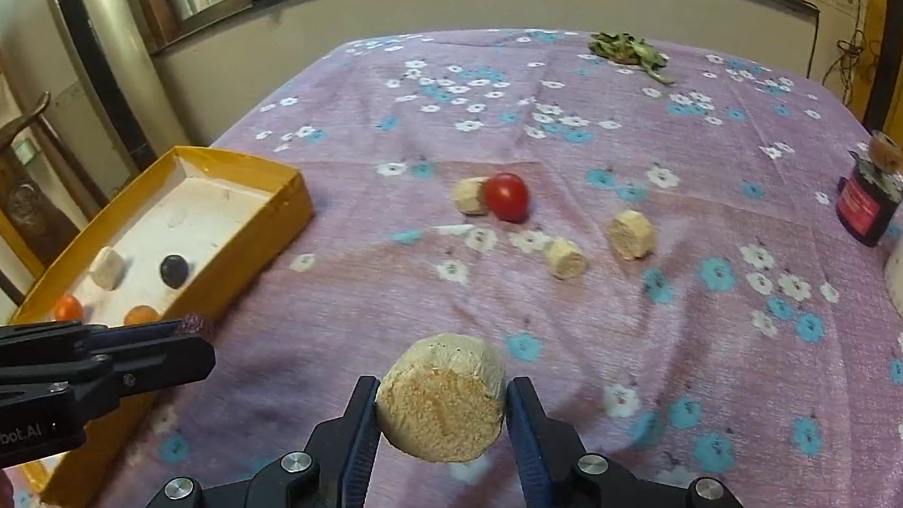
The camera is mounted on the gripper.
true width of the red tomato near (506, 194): 2.8 centimetres
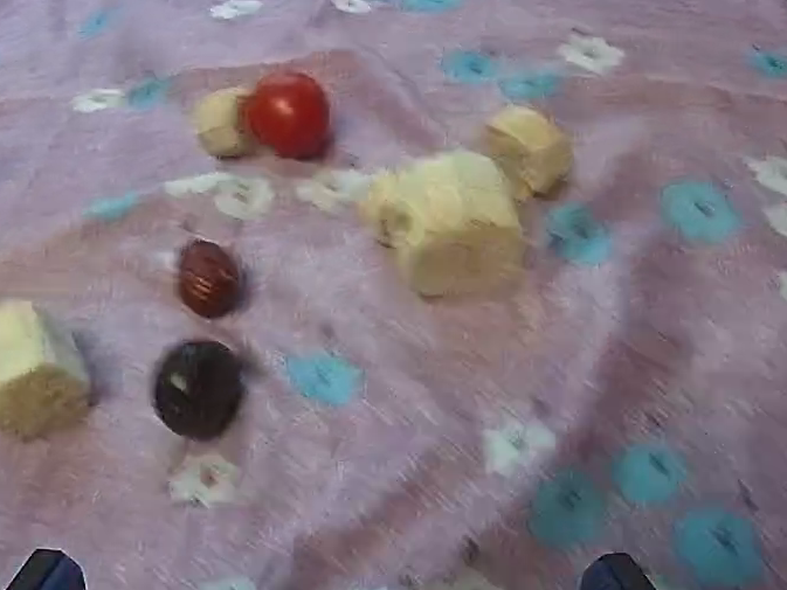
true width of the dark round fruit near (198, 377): 2.3 centimetres
